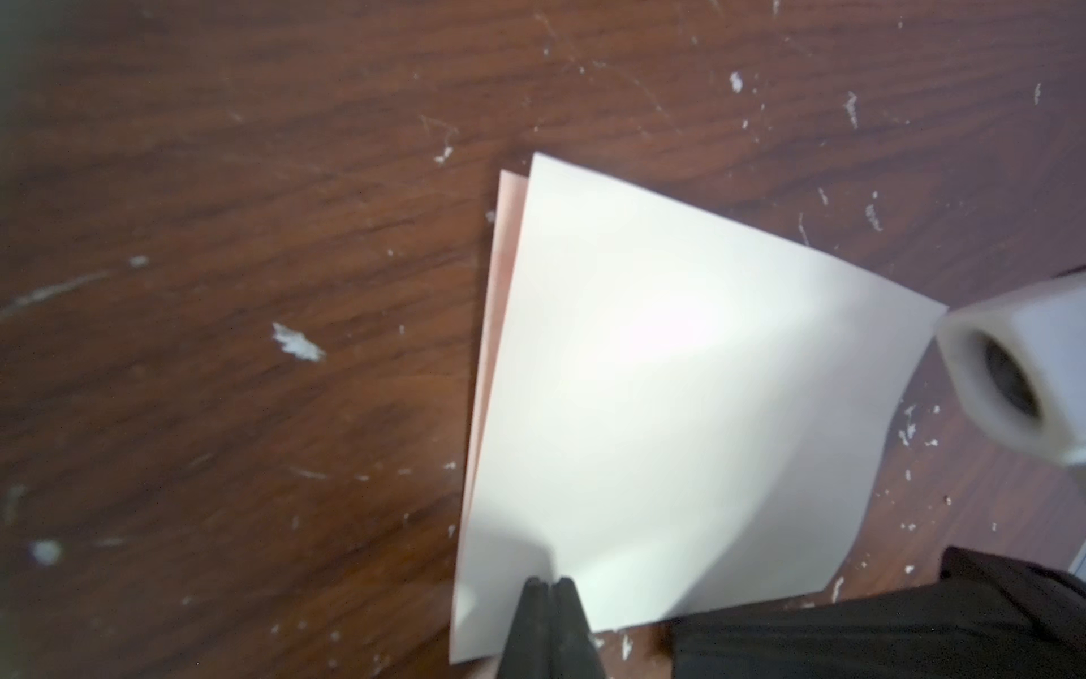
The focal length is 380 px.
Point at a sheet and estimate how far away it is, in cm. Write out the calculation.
Pixel: (707, 361)
Opposite edges: (602, 629), (742, 225)
Apparent size = sqrt((742 - 602)**2 + (629 - 225)**2) = 428 px
Actual size ~ 11.0 cm
Distance = focal length * actual size / apparent size = 380 * 11.0 / 428 = 9.8 cm
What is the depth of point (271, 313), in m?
0.070
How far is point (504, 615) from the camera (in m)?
0.089
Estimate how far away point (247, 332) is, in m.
0.068
